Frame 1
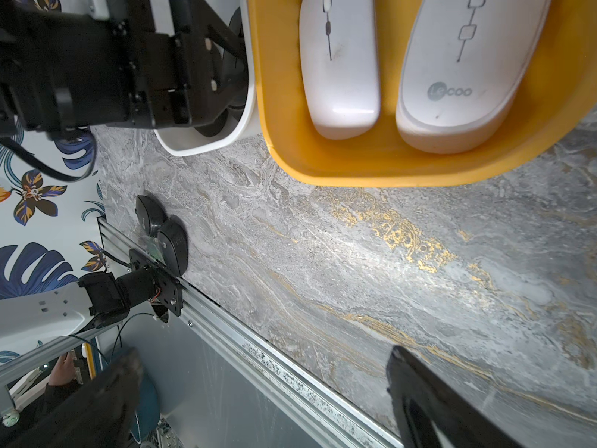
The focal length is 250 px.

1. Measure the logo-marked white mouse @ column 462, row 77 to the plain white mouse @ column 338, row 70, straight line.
2.9 inches
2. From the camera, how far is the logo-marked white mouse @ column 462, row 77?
5.6 inches
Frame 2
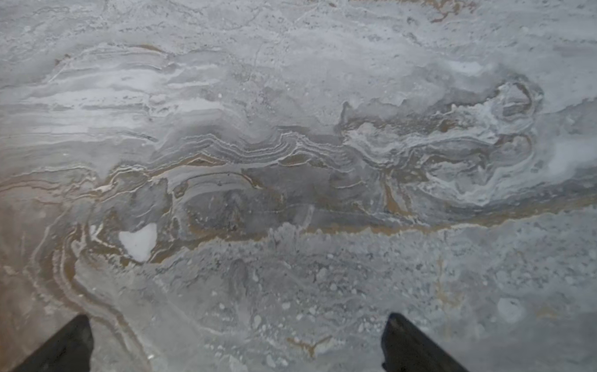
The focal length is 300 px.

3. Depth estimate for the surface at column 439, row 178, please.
7.1 inches
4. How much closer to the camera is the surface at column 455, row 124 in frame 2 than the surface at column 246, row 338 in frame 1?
7.2 inches
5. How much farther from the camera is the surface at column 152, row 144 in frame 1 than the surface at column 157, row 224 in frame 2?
8.9 inches
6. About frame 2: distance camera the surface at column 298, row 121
6.9 inches
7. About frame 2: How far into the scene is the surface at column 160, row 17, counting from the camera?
7.1 inches
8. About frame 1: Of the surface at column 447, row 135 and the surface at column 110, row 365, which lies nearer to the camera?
the surface at column 110, row 365
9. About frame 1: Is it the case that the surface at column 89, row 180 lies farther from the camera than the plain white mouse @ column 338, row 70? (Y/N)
Y
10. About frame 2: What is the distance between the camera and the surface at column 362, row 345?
6.2 inches
